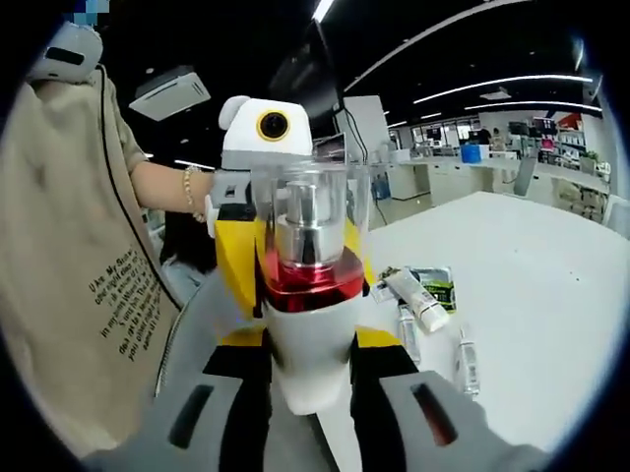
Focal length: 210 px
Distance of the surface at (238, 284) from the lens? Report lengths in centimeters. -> 7.6 centimeters.
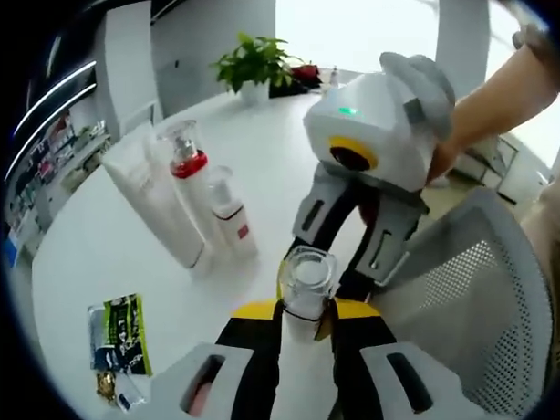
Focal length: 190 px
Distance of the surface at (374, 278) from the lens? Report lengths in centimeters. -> 11.1 centimeters.
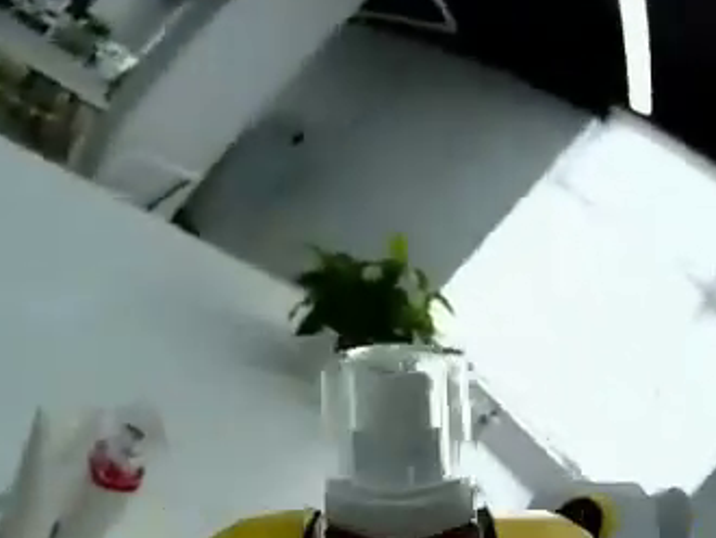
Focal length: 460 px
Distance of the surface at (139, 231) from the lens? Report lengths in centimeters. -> 102.7 centimeters.
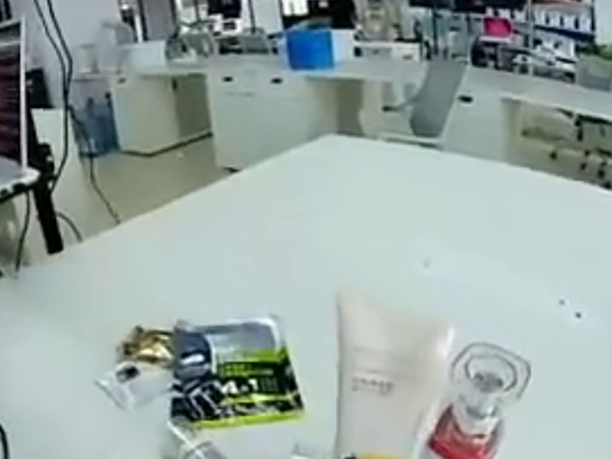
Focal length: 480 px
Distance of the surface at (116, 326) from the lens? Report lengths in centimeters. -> 50.4 centimeters.
